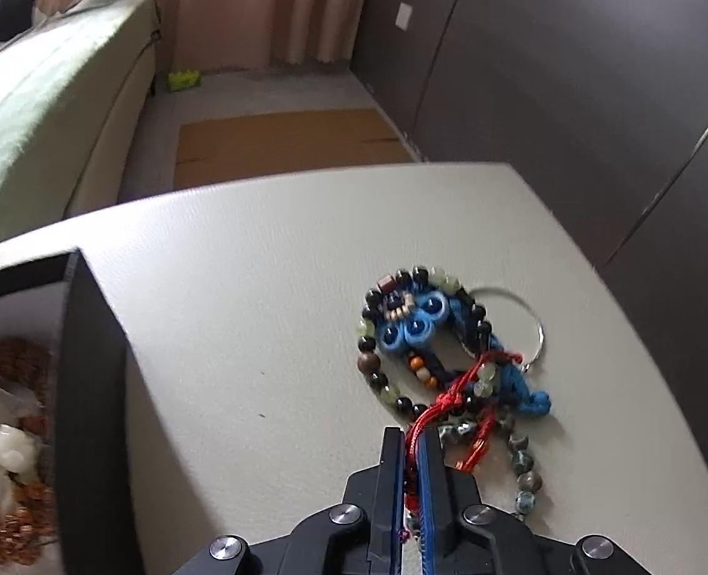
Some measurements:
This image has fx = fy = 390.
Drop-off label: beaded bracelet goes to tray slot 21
What depth does the camera see the white table at (256, 292) at? Measure in millimeters.
Answer: That's 180 millimeters.
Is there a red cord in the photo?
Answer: Yes, there is.
What depth would a depth sensor at the camera report for the black box at (87, 405)? Measure in millimeters.
Answer: Approximately 100 millimeters.
Do you think the surface at (335, 243) or the surface at (530, 487) is closer to the camera?
Answer: The surface at (530, 487), by the look of it.
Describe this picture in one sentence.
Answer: A black gripper points at a tangle of beaded bracelets and cords on a pale table, with a dark-sided box to the left and a bed and dark panelled wall behind.
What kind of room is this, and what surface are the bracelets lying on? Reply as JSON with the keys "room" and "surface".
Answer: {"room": "bedroom", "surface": "pale off-white tabletop"}
how far away is the surface at (612, 182) from the black box at (87, 405)
Measure in millimeters.
Answer: My estimate is 681 millimeters.
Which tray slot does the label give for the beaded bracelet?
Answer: The label gives tray slot 21 for the beaded bracelet.
